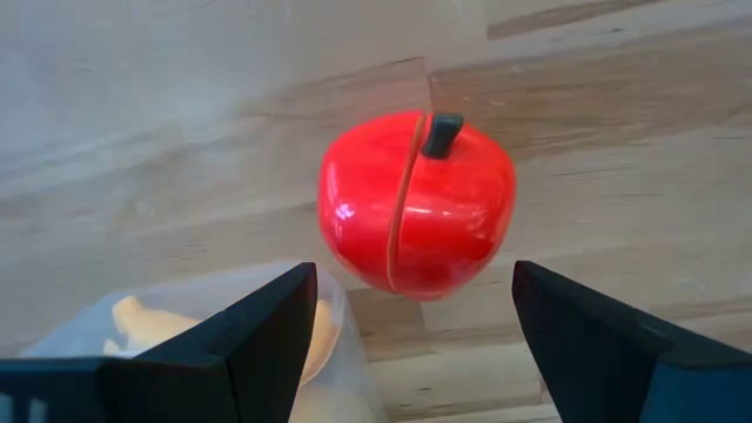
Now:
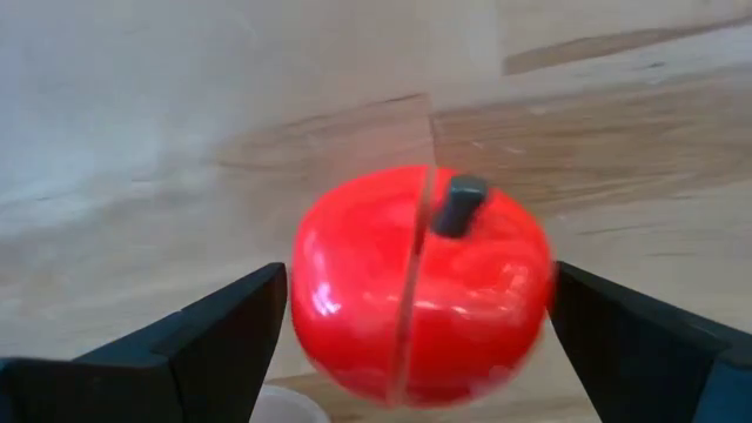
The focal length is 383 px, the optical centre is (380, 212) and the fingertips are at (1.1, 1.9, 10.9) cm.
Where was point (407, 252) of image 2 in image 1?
[403, 172]
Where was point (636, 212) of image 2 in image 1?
[601, 157]
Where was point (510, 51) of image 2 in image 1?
[493, 19]
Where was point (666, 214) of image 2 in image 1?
[627, 159]
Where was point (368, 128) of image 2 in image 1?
[378, 85]
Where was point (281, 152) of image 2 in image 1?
[309, 104]
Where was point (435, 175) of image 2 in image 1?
[428, 116]
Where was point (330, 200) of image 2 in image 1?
[348, 137]
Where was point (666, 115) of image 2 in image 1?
[623, 74]
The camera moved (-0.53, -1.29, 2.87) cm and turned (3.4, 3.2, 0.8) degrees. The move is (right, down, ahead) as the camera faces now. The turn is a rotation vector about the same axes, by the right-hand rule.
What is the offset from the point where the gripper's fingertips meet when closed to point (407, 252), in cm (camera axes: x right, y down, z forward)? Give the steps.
Match in image 1: (403, 172)
Lens distortion: small
Corrected for the turn = (403, 172) rotated by (-3.4, -3.2, -0.8) degrees = (381, 195)
Shift in y = 195 − 252 = -57 px
Pixels from centre = 195 − 212 = -17 px
Depth = (focal length × move down − pixels from centre × move ahead) ÷ shift = (383 × (-1.29) − (-17) × 2.87) ÷ (-57) = (-494.07 − (-48.79)) ÷ (-57) = -445.28 ÷ (-57) = 7.8 cm
Right of the camera = (x − centre x) × depth ÷ focal length = (407 − 380) × 7.8 ÷ 383 = 0.5 cm
Down from the camera = (y − centre y) × depth ÷ focal length = (252 − 212) × 7.8 ÷ 383 = 0.8 cm
Offset = (right, down, depth) − fingertips = (0.5, 0.8, 7.8) − (1.1, 1.9, 10.9) = (-0.6, -1.1, -3.1) cm
Between the fingers? no
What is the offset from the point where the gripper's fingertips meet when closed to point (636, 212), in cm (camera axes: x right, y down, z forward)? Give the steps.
Match in image 1: (601, 157)
Lens distortion: small
Corrected for the turn = (601, 157) rotated by (-3.4, -3.2, -0.8) degrees = (571, 178)
Shift in x = 571 − 636 = -65 px
Pixels from centre = 571 − 380 = 191 px
Depth = (focal length × move right − pixels from centre × move ahead) ÷ shift = (383 × (-0.53) − 191 × 2.87) ÷ (-65) = (-202.99 − 548.17) ÷ (-65) = -751.16 ÷ (-65) = 11.6 cm
Right of the camera = (x − centre x) × depth ÷ focal length = (636 − 380) × 11.6 ÷ 383 = 7.8 cm
Down from the camera = (y − centre y) × depth ÷ focal length = (212 − 212) × 11.6 ÷ 383 = 0.0 cm
Offset = (right, down, depth) − fingertips = (7.8, 0.0, 11.6) − (1.1, 1.9, 10.9) = (6.7, -1.9, 0.7) cm
Between the fingers? no
